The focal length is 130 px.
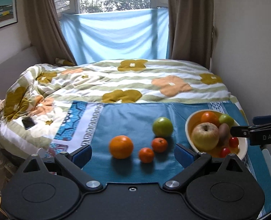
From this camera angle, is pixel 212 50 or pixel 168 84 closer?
pixel 168 84

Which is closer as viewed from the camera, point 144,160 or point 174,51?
point 144,160

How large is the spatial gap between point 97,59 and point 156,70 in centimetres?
89.3

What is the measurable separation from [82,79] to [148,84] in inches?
21.85

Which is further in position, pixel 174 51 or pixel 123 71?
pixel 174 51

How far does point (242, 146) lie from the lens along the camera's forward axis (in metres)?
0.282

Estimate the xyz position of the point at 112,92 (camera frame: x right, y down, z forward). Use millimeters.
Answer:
(-157, -122, 917)

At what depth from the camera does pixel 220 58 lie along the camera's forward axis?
1.144m

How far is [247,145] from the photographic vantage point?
271 mm

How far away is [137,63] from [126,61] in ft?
0.456

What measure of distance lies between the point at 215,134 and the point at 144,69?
3.245 ft

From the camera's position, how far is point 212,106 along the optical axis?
0.456 m

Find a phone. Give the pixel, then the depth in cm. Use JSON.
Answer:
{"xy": [28, 122], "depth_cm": 69.9}

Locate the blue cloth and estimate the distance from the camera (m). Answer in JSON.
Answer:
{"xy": [128, 116], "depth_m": 0.438}

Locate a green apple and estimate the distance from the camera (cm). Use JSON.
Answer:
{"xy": [162, 127], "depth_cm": 34.0}

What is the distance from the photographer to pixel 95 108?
0.475m

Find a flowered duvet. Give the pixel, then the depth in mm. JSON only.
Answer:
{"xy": [117, 80], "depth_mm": 1049}

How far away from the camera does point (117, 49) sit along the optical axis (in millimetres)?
1555

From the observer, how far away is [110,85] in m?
1.006

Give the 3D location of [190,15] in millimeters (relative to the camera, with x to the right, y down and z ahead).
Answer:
(588, -1011, 1089)

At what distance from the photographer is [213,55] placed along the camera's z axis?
128.7cm
